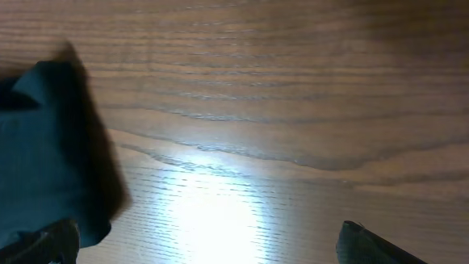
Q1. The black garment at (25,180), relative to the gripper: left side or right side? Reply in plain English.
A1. Left, that's it.

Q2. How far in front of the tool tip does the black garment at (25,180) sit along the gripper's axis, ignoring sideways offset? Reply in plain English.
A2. Around 11.4 cm forward.

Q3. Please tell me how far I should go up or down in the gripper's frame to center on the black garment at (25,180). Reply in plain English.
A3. You'd move 4.8 cm down.

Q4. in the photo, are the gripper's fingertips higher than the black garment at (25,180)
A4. No.

